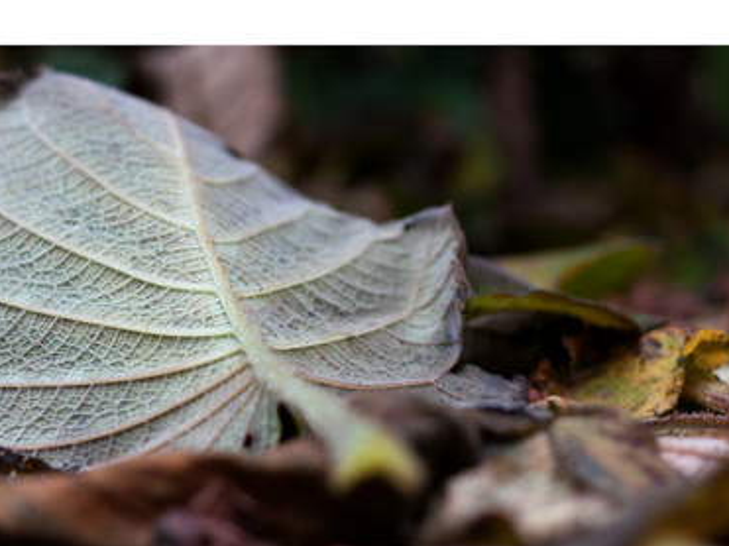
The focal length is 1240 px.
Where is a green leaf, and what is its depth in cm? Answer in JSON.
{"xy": [551, 307], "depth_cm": 19.1}
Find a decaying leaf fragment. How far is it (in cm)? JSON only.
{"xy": [189, 293], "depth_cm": 18.7}
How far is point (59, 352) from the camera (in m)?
0.180
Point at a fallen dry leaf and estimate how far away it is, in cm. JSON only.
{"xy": [236, 521], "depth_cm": 13.9}
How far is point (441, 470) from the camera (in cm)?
14.0
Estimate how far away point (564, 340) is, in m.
0.195
